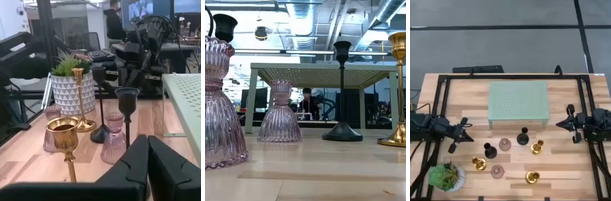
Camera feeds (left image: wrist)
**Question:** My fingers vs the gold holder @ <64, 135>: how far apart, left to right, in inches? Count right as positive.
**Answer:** -2.9

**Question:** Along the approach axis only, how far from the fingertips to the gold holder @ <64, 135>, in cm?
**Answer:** 7.6

